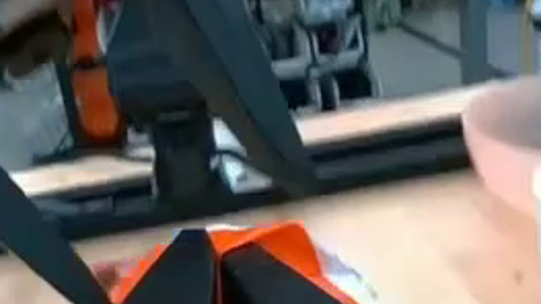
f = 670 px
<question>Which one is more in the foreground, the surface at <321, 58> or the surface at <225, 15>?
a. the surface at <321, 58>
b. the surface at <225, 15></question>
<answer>b</answer>
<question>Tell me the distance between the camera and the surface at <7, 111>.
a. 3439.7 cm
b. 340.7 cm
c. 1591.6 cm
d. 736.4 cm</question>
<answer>b</answer>
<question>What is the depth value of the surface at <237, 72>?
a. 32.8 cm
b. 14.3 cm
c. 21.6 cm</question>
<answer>b</answer>
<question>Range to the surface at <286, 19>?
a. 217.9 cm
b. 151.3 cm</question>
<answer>a</answer>
